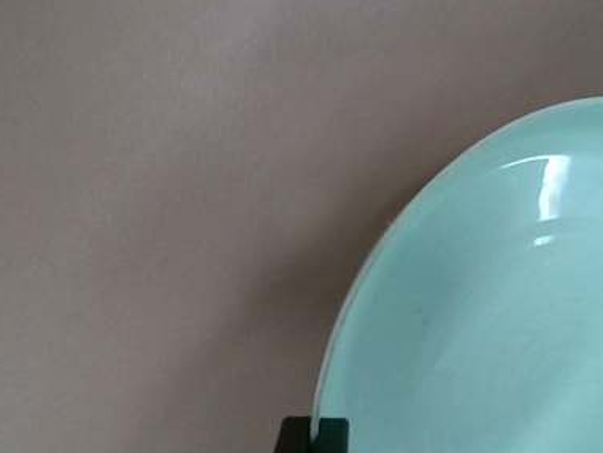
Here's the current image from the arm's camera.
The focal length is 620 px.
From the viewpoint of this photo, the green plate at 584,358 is 18.8 cm away.
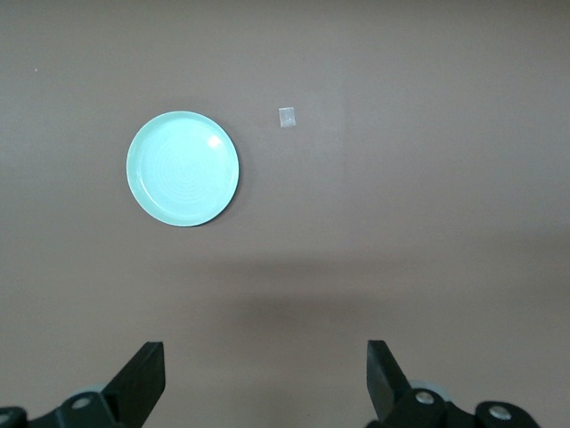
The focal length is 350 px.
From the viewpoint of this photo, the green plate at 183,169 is 57.0 cm away.
